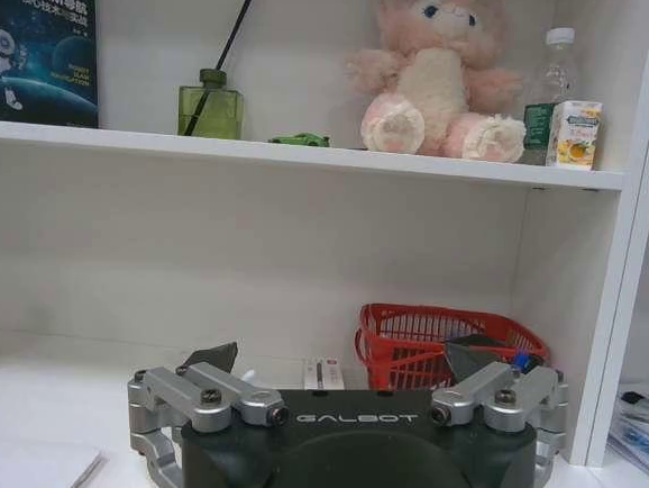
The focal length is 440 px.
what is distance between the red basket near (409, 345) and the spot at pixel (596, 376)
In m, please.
0.216 m
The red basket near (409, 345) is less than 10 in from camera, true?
no
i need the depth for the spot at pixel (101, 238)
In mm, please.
744 mm
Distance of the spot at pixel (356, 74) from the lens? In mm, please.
591 mm
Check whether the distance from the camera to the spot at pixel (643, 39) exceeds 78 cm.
no
